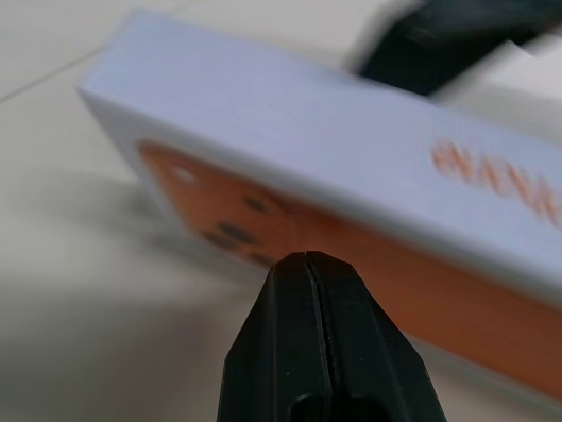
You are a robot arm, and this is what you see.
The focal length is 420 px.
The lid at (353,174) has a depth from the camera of 91 mm.
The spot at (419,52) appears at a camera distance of 94 mm.
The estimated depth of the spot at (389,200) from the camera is 88 mm.
